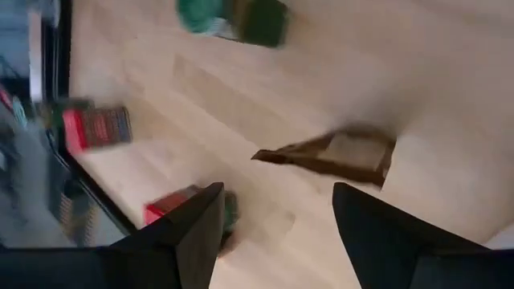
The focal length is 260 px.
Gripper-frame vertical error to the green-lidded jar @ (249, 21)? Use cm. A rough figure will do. up by 8 centimeters
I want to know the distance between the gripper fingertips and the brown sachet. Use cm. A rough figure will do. 9 centimeters
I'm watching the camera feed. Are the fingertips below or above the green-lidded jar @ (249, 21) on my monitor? below
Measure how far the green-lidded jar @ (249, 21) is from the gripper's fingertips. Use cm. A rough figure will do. 16 centimeters
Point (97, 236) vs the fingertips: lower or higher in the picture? lower
